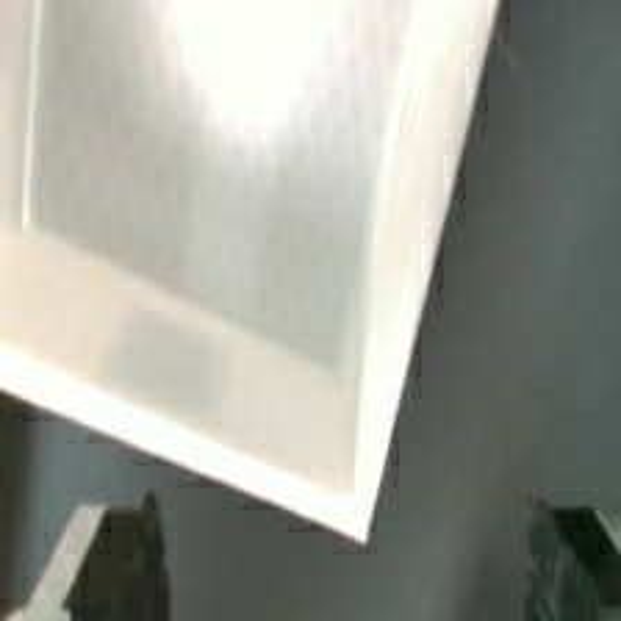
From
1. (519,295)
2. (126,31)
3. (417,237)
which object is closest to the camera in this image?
(417,237)

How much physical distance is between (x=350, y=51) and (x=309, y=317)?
0.046 meters

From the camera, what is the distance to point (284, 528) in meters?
0.156

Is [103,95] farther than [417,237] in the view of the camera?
Yes

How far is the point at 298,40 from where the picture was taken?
0.393 feet

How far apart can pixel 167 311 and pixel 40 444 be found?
0.055m

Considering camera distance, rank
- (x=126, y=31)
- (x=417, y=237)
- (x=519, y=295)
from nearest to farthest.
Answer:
(x=417, y=237) → (x=126, y=31) → (x=519, y=295)

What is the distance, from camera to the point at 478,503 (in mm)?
159

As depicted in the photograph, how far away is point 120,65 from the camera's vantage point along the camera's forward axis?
4.67 inches

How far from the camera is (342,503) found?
10.5cm

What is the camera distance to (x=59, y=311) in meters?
0.111

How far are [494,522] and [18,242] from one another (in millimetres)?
163

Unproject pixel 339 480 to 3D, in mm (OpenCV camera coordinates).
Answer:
(6, 24, 108)

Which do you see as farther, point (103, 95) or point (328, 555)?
point (328, 555)

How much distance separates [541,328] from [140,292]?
12.8 centimetres

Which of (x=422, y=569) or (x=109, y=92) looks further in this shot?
(x=422, y=569)

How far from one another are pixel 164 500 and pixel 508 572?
5.00 inches

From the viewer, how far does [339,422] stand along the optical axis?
0.125 m

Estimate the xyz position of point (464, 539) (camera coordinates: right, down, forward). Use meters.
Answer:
(0.055, 0.048, 0.162)

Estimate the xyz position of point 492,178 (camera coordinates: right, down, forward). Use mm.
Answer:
(54, -22, 134)

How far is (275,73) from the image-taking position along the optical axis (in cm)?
12.1

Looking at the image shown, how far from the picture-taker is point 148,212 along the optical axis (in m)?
0.127

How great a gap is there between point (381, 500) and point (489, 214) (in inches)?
2.59
